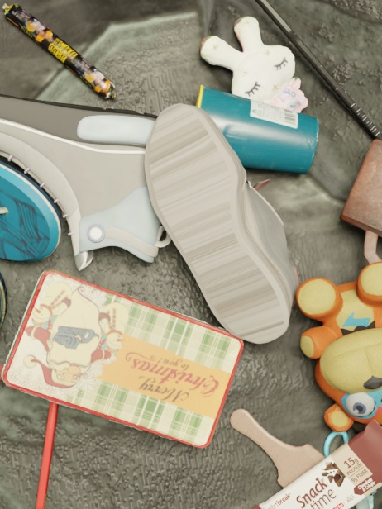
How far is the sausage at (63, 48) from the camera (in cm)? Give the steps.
Edge pixels: (3, 4), (114, 97)
True size ≈ 15.0 cm
Apparent size = √((114 - 3)² + (97 - 4)²) = 145 px
Focal length ≈ 760 px
Distance = focal length · true size / apparent size = 760 · 15.0 / 145 = 78.6 cm
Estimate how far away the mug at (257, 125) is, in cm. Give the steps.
Edge pixels: (196, 105), (317, 138)
True size ≈ 12.5 cm
Apparent size = √((317 - 196)² + (138 - 105)²) = 125 px
Distance = focal length · true size / apparent size = 760 · 12.5 / 125 = 76.0 cm
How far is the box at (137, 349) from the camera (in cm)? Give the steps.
Edge pixels: (21, 326), (227, 396)
True size ≈ 20.5 cm
Apparent size = √((227 - 21)² + (396 - 326)²) = 218 px
Distance = focal length · true size / apparent size = 760 · 20.5 / 218 = 71.5 cm
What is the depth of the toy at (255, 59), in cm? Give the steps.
Edge pixels: (234, 23), (306, 107)
True size ≈ 11.4 cm
Apparent size = √((306 - 234)² + (107 - 23)²) = 111 px
Distance = focal length · true size / apparent size = 760 · 11.4 / 111 = 78.1 cm
